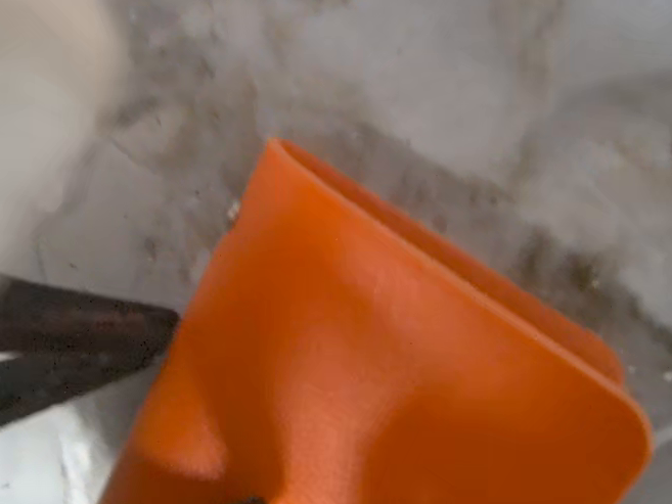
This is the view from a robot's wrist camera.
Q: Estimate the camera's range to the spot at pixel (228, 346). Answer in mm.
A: 120
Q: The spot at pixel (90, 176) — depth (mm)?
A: 142
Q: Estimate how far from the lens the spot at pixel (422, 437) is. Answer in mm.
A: 107
